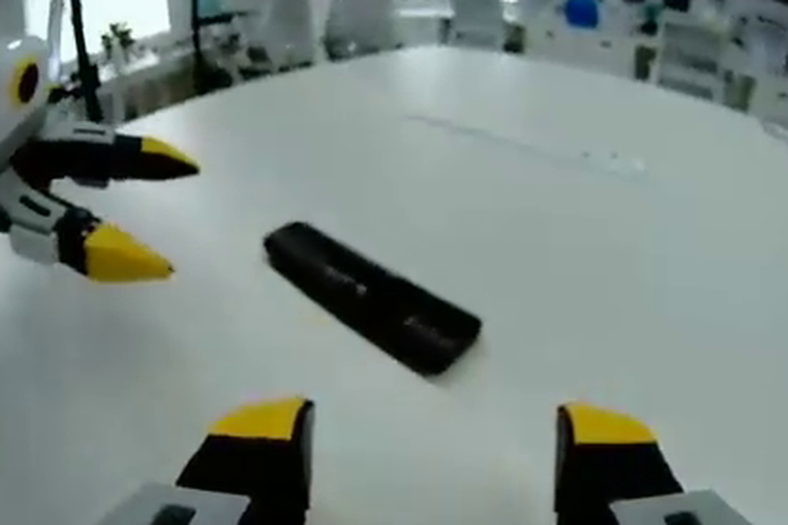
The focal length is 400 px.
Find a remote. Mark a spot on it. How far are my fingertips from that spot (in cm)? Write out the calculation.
Where the fingertips would meet: pixel (461, 372), depth ~ 12.8 cm
Remote: pixel (369, 293), depth ~ 21.0 cm
Forward = object depth - fingertip depth = 21.0 - 12.8 = 8.2 cm
Right of the fingertips ~ -4.3 cm
Down from the fingertips ~ -1.0 cm
Distance = sqrt(forward**2 + right**2 + down**2) = sqrt(8.2**2 + (-4.3)**2 + (-1.0)**2) = 9.3 cm
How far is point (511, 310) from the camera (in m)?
0.217
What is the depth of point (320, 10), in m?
3.513
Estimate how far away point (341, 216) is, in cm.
30.1
